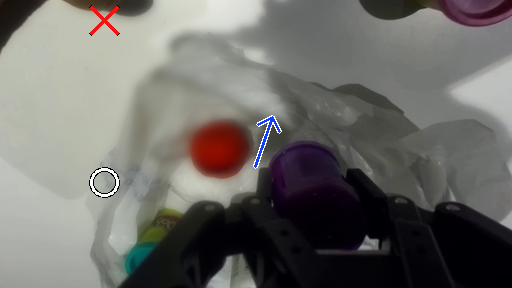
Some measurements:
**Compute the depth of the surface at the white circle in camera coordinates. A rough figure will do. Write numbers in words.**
Twenty-one centimetres

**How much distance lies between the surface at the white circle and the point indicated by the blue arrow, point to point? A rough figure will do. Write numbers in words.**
Thirteen centimetres

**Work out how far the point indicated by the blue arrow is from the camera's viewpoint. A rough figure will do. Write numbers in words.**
Twenty-three centimetres

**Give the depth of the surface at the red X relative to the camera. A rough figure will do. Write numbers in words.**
Twenty-one centimetres

